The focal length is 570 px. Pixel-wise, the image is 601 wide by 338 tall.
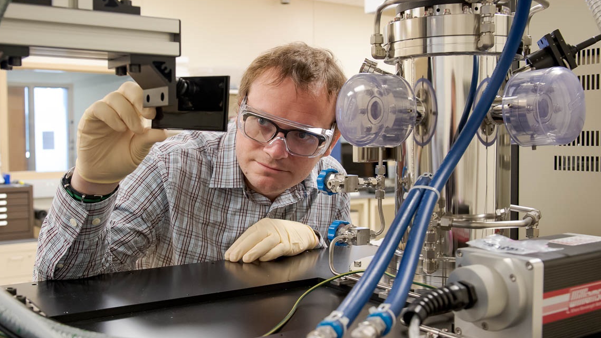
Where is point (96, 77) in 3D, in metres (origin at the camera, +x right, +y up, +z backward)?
(-1.78, 0.80, -4.85)

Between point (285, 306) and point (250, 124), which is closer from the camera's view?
point (285, 306)

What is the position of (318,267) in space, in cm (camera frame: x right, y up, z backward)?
(3, -17, -100)

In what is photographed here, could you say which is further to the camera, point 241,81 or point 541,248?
point 241,81

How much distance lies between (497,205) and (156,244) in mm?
1186

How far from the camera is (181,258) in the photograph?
1609 mm

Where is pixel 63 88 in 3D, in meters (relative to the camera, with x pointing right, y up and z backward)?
(-2.07, 0.71, -4.84)

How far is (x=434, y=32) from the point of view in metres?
0.71

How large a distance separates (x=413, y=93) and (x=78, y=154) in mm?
690

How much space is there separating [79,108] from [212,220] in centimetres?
365

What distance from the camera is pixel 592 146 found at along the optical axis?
1117 mm

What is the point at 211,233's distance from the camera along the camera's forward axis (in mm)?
1650

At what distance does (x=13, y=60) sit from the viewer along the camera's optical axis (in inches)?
21.3

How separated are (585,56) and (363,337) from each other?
0.90 m

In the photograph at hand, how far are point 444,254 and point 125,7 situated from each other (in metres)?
0.49

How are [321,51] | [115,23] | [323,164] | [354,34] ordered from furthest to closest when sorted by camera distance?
1. [354,34]
2. [323,164]
3. [321,51]
4. [115,23]

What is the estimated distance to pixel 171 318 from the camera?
704 mm

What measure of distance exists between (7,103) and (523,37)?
163 inches

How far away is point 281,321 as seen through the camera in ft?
2.24

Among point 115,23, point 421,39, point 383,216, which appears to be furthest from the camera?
point 383,216

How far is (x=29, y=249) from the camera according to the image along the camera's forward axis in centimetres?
359

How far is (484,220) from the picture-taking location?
0.74 m
